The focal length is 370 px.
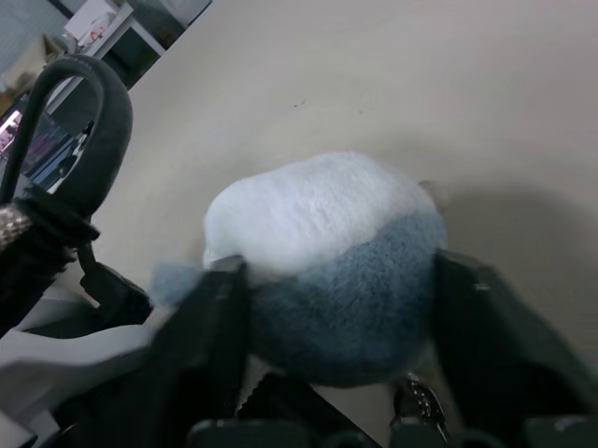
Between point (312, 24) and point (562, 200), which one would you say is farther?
point (312, 24)

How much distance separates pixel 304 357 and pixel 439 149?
0.112 m

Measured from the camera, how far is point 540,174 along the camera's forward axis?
12.8cm

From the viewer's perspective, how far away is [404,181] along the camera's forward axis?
0.328ft

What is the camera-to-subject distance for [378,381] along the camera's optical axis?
88mm

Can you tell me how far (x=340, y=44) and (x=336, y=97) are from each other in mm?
59

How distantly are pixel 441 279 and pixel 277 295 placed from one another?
0.128 feet

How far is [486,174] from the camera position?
5.50 inches

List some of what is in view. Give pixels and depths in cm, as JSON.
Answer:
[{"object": "ball", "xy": [326, 257], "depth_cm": 8.5}]

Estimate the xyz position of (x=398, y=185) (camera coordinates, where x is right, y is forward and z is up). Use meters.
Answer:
(0.027, 0.097, 0.010)

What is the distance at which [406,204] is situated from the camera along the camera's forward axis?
9.3 centimetres

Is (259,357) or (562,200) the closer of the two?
(259,357)

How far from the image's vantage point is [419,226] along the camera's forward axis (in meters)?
0.092

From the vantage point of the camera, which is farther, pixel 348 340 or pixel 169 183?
pixel 169 183

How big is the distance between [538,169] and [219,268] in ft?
0.383

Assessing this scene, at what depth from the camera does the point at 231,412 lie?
0.234ft

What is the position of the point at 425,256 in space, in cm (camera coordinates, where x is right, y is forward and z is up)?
(3.2, 9.0, -0.8)

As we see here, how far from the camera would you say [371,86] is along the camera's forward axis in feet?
0.693
